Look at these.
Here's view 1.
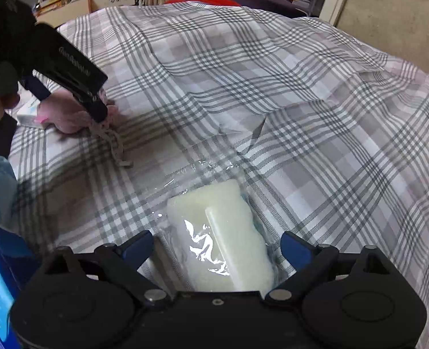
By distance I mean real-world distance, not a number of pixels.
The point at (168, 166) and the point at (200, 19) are 30.7 cm apart.
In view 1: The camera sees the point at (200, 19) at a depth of 31.6 cm.
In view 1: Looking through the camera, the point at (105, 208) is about 15.8 cm away.
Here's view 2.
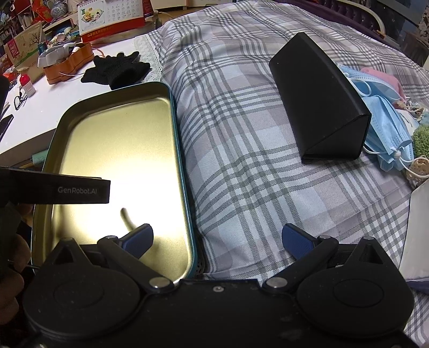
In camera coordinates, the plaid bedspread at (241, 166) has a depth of 17.2 cm.
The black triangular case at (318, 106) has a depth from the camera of 15.1 cm.
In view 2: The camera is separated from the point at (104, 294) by 4.4 cm.
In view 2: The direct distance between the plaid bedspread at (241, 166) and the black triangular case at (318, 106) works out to 8.7 cm.
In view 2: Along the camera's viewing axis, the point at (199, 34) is 31.0 cm out.
